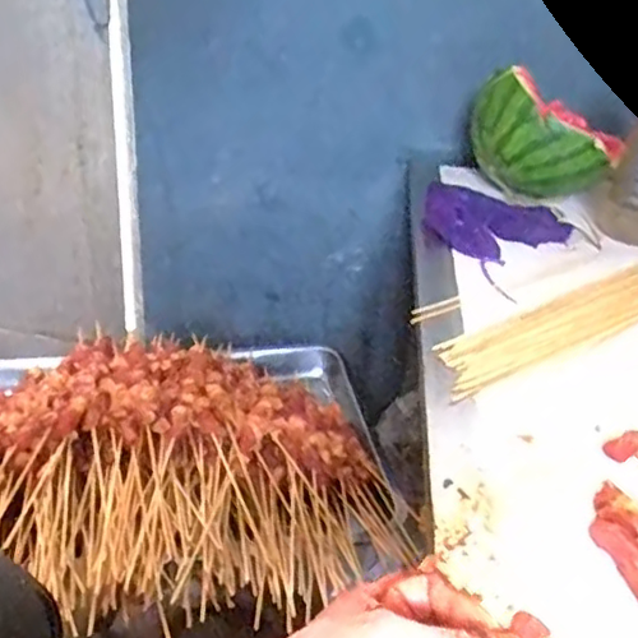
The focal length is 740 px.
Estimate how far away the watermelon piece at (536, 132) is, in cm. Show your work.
Endpoints: (480, 88), (602, 179)
Actual size: about 17.6 cm
Size in pixels = sqrt((602 - 480)^2 + (179 - 88)^2) = 152 px
Depth = focal length * actual size / size in pixels = 740 * 17.6 / 152 = 85.7 cm
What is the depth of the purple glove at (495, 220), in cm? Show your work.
Endpoints: (425, 202), (570, 238)
Actual size: about 16.5 cm
Size in pixels = sqrt((570 - 425)^2 + (238 - 202)^2) = 149 px
Depth = focal length * actual size / size in pixels = 740 * 16.5 / 149 = 81.9 cm
